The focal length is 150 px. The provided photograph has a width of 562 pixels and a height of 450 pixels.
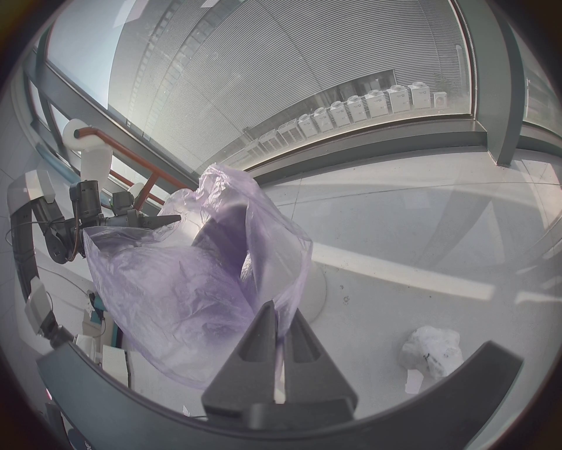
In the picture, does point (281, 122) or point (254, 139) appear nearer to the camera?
point (281, 122)

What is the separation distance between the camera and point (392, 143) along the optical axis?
337 millimetres

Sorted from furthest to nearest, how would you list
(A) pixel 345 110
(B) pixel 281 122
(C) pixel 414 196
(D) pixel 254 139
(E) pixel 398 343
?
(D) pixel 254 139
(B) pixel 281 122
(A) pixel 345 110
(C) pixel 414 196
(E) pixel 398 343

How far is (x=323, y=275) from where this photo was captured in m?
0.342

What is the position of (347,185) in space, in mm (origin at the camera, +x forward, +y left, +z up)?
(421, -199, 118)

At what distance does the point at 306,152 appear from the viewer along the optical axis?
20.50 inches

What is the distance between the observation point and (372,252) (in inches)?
11.85

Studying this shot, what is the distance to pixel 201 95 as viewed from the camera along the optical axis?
404 mm

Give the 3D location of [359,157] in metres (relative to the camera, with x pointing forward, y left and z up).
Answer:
(0.423, -0.250, 0.214)

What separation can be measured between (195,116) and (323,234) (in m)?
0.664

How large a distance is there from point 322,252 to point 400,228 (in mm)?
194

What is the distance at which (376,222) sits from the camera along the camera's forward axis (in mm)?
324

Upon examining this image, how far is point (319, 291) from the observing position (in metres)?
0.324

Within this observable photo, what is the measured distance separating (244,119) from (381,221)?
55.3 centimetres

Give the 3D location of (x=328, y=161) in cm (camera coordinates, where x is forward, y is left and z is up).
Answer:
(47.5, -16.3, 21.5)

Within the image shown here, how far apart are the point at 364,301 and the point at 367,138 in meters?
0.446

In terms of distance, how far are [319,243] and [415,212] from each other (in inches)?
9.76

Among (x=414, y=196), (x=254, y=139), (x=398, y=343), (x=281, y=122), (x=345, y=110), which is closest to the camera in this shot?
(x=398, y=343)

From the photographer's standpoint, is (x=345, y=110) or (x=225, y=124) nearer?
(x=345, y=110)

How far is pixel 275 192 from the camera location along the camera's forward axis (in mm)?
605

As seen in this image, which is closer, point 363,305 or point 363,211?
point 363,305

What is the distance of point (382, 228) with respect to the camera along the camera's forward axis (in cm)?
30.9

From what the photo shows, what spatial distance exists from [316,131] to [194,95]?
46.9cm
